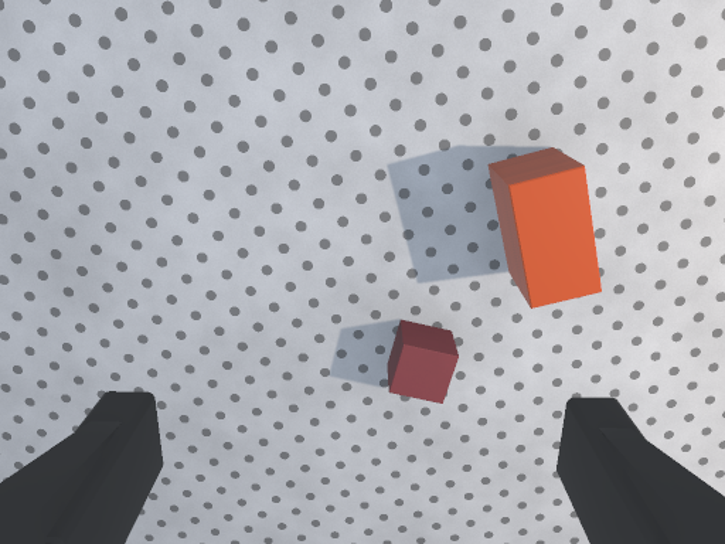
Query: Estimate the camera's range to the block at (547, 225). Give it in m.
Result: 0.268 metres
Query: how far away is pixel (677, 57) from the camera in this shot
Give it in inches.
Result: 11.3 inches
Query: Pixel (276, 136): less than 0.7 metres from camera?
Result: Yes
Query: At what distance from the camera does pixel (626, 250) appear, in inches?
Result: 12.8 inches
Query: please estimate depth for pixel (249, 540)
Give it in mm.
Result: 403 millimetres
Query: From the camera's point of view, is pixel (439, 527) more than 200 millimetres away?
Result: Yes
